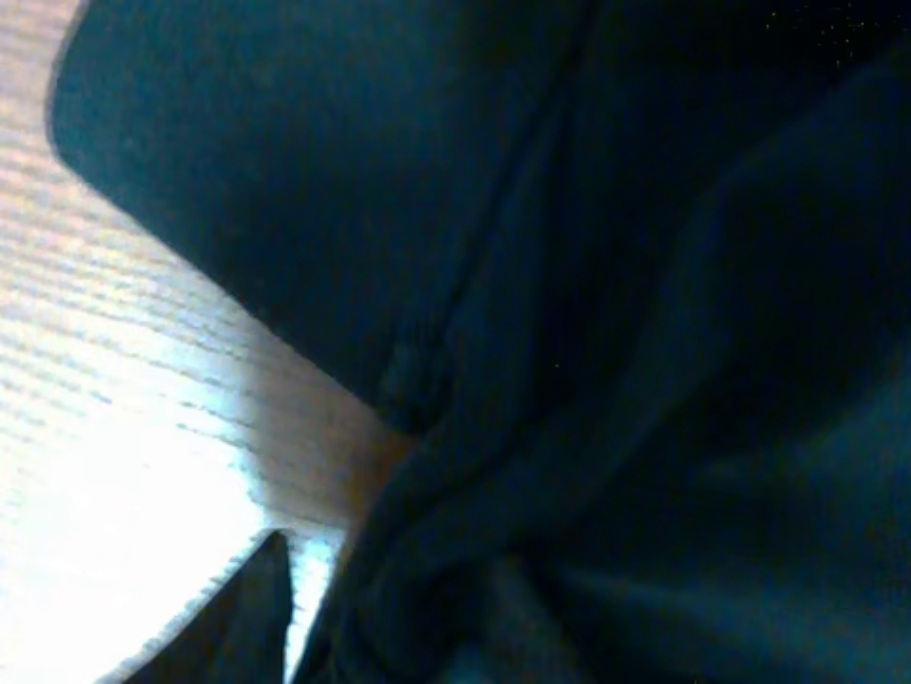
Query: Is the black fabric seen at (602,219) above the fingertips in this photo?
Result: yes
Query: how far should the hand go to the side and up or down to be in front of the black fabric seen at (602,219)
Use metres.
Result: right 0.033; up 0.048
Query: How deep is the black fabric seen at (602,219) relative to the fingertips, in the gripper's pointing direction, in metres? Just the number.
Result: 0.021
